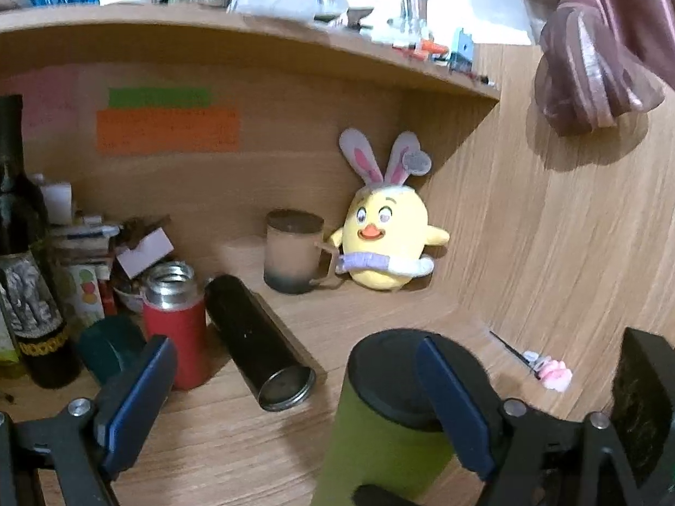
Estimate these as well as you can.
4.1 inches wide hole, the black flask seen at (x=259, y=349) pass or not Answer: Yes.
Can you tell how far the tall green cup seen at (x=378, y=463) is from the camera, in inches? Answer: About 4.4 inches.
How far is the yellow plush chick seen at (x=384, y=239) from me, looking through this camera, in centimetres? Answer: About 51.2 centimetres.
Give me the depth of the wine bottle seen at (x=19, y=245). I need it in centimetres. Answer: About 21.5 centimetres.
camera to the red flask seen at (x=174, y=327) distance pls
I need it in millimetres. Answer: About 281 millimetres.
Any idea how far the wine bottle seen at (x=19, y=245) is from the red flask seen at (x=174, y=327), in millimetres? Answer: About 162 millimetres.
